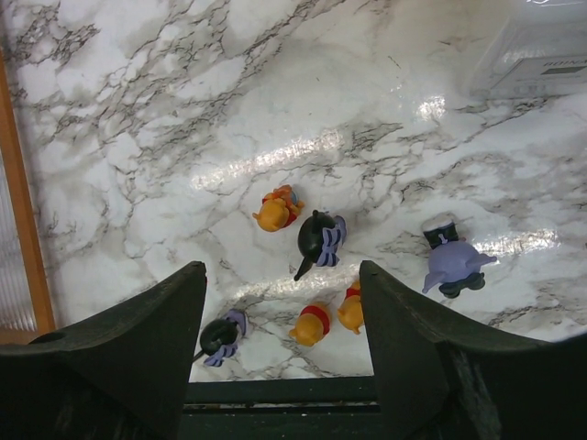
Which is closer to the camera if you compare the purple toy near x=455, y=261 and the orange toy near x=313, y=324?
purple toy

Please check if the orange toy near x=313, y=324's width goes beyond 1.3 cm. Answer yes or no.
yes

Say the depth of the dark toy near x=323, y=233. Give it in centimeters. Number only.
25.6

